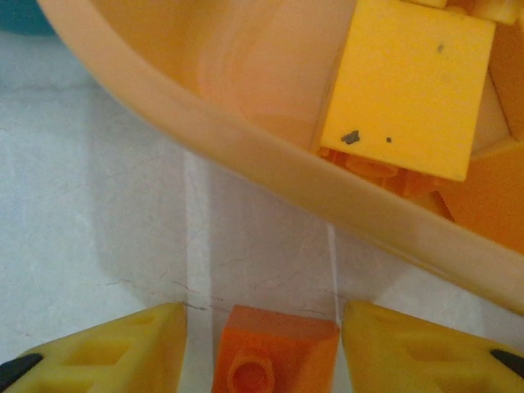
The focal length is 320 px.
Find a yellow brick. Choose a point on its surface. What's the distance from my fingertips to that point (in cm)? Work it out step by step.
Where the fingertips would meet: pixel (263, 318), depth ≈ 9.3 cm
Yellow brick: pixel (405, 81), depth ≈ 7.1 cm
Ahead = object depth - fingertip depth = 7.1 - 9.3 = -2.2 cm
Right of the fingertips ≈ 3.1 cm
Down from the fingertips ≈ -6.1 cm
Distance = sqrt(ahead^2 + right^2 + down^2) = sqrt((-2.2)^2 + 3.1^2 + (-6.1)^2) = 7.2 cm
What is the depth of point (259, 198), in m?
0.102
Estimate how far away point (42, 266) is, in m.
0.099
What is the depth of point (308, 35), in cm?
10.6
